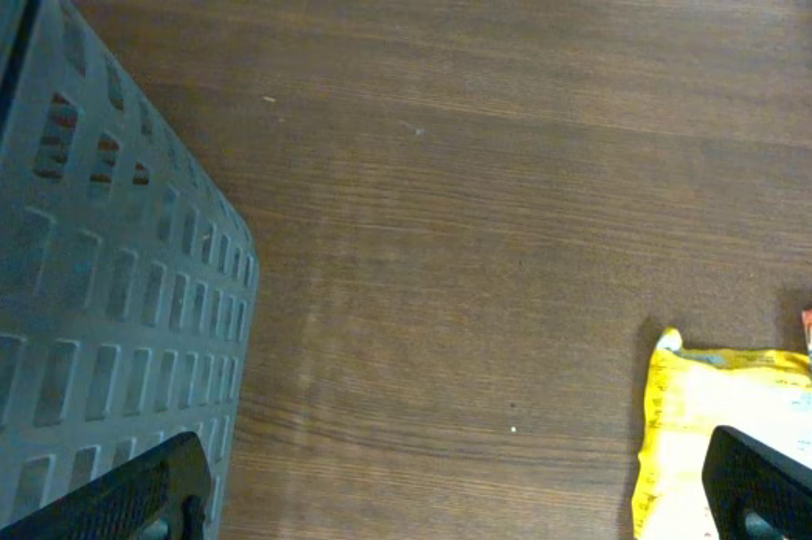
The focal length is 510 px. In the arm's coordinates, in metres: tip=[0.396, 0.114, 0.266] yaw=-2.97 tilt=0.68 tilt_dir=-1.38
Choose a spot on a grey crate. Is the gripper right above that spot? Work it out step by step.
Grey crate: pixel (111, 269)
Spot straight below the gripper: (462, 413)
Error right in the image ≈ -0.136 m
Error up in the image ≈ 0.059 m
Image right, in the arm's axes = (cos(yaw), sin(yaw)) = (cos(-2.97), sin(-2.97)) = (-0.985, -0.171)
Image up, in the arm's axes = (-sin(yaw), cos(yaw)) = (0.171, -0.985)
Move = error right × image right + error up × image up = -0.136 × (-0.985, -0.171) + 0.059 × (0.171, -0.985) = (0.144, -0.035) m
Target = tip + move = (0.396, 0.114) + (0.144, -0.035) = (0.540, 0.079) m
Length of the move = √(0.144² + (-0.035)²) = 0.148 m
Lined up (within 0.02 m)? 0.148 ≥ 0.02, so no
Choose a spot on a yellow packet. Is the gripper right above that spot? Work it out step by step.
Yellow packet: pixel (714, 387)
Spot straight below the gripper: (462, 413)
Error right in the image ≈ 0.174 m
Error up in the image ≈ 0.019 m
Image right, in the arm's axes = (cos(yaw), sin(yaw)) = (cos(-2.97), sin(-2.97)) = (-0.985, -0.171)
Image up, in the arm's axes = (-sin(yaw), cos(yaw)) = (0.171, -0.985)
Move = error right × image right + error up × image up = 0.174 × (-0.985, -0.171) + 0.019 × (0.171, -0.985) = (-0.168, -0.048) m
Target = tip + move = (0.396, 0.114) + (-0.168, -0.048) = (0.228, 0.066) m
Length of the move = √((-0.168)² + (-0.048)²) = 0.175 m
Lined up (within 0.02 m)? 0.175 ≥ 0.02, so no
